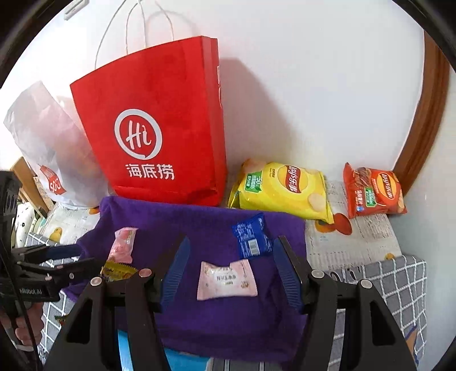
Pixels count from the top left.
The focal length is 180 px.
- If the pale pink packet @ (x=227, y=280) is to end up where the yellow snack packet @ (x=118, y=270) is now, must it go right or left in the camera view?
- Left.
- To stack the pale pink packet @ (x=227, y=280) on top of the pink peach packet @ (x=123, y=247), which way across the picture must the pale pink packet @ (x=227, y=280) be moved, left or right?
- Left.
